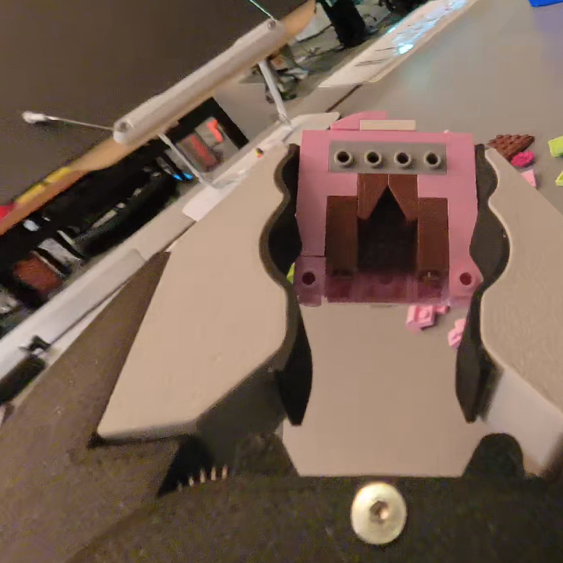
In terms of distance to the camera, between pixel <537, 340> and pixel <198, 212> the larger belongs to pixel <198, 212>.
In terms of distance to the camera, between pixel <163, 159> and pixel <372, 123> the larger belongs to pixel <163, 159>.
In terms of distance to the camera, between pixel <350, 418> and pixel <230, 169> the larger belongs to pixel <230, 169>.
In the real scene, pixel <163, 159> and pixel <198, 212> are separated by 3914 millimetres, point to point.
The camera's distance to pixel <372, 160> comes out to 121 millimetres.
